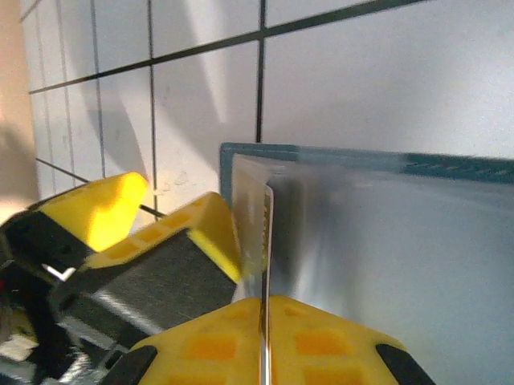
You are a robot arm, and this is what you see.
What's the left-right and up-down distance between where the gripper is pointing and the holder at (337, 156), in inches?
right: 1.0 inches, up: 1.4 inches
distance camera the holder at (337, 156)
Use inches.
4.4 inches
